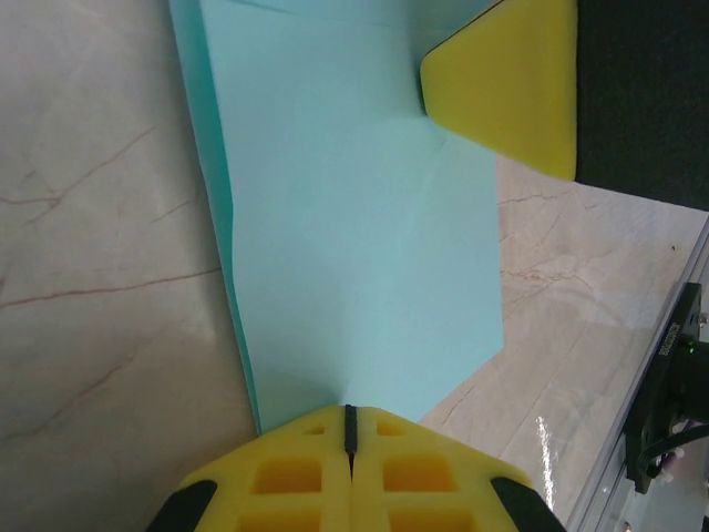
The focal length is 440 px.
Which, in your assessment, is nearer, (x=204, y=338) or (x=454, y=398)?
(x=204, y=338)

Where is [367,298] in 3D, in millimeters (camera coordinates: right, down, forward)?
(4, 7, 96)

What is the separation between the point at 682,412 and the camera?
0.328 metres

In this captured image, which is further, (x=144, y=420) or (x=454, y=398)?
(x=454, y=398)

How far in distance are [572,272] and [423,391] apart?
0.110 m

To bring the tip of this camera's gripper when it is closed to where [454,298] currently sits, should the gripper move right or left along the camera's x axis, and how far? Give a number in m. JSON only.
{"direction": "right", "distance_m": 0.029}

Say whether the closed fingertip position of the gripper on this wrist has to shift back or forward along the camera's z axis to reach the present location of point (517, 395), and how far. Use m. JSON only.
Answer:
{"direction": "forward", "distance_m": 0.069}

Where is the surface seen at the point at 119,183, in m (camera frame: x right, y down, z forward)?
(-0.032, -0.012, 0.060)

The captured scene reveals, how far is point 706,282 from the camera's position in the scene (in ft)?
1.483

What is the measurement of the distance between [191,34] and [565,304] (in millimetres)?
175

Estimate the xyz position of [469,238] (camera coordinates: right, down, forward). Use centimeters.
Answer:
(3.4, -0.8, 12.3)

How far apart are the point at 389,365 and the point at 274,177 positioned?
0.173ft

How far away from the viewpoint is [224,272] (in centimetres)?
7.2

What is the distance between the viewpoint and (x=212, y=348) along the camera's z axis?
2.87 inches

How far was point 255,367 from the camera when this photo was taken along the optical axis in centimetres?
7.8

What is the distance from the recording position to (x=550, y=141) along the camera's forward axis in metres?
0.078

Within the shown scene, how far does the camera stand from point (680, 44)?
6.4 cm

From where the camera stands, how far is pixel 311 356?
0.086m

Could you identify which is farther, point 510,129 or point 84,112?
point 510,129

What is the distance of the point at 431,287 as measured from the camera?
113 millimetres

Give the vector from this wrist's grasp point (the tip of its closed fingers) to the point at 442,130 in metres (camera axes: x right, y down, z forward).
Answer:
(0.023, -0.070, 0.017)

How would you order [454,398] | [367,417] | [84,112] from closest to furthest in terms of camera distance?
[84,112] < [367,417] < [454,398]

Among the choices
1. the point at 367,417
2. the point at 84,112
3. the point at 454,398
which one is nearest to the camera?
the point at 84,112

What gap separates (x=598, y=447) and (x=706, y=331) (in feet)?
0.891

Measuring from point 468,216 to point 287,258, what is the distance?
0.063 metres

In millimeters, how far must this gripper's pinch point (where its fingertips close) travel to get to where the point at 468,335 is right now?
52
